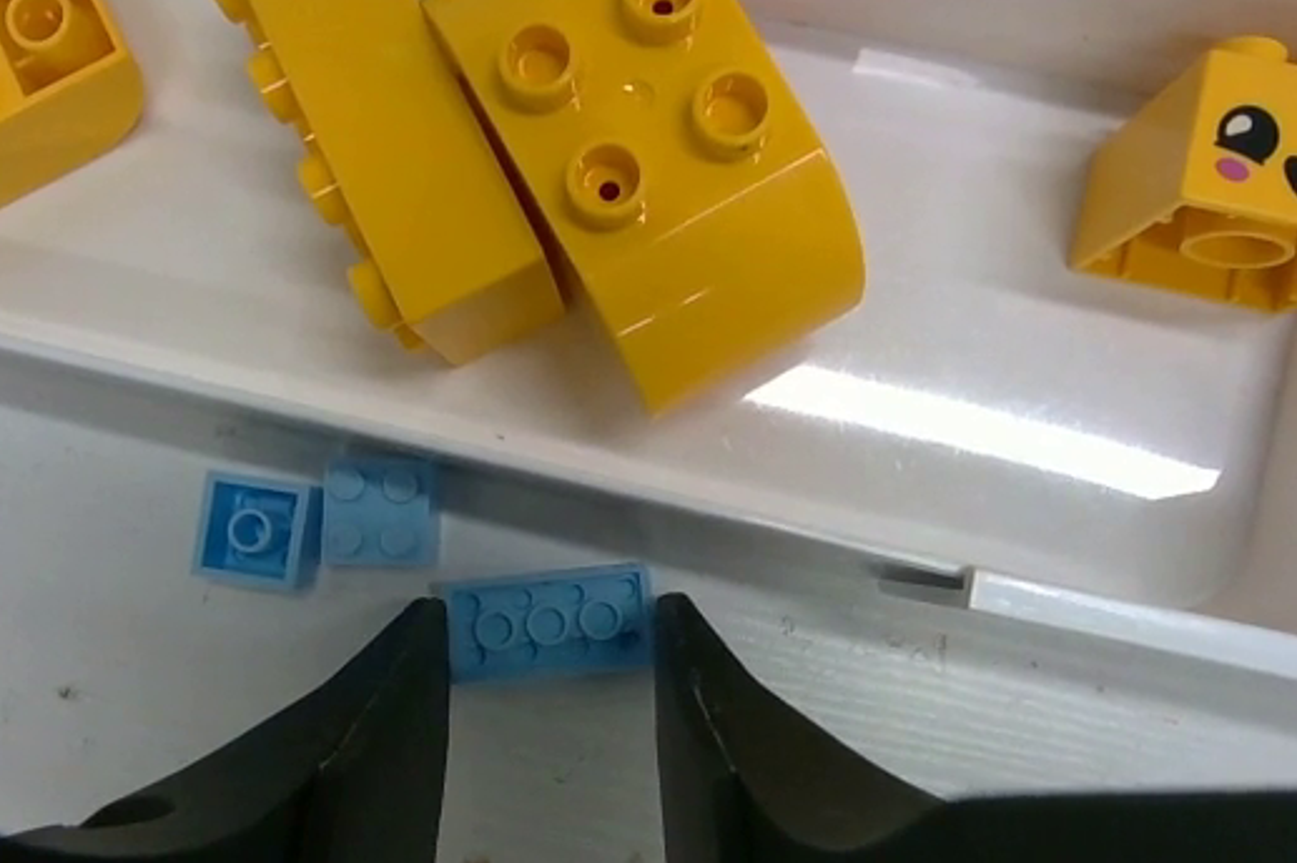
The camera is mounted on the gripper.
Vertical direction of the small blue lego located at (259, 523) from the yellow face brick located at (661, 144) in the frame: down
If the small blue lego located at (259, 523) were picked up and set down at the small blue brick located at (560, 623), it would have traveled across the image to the right.
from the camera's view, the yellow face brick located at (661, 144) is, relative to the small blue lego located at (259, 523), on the right.
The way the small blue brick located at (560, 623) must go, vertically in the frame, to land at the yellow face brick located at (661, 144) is up.
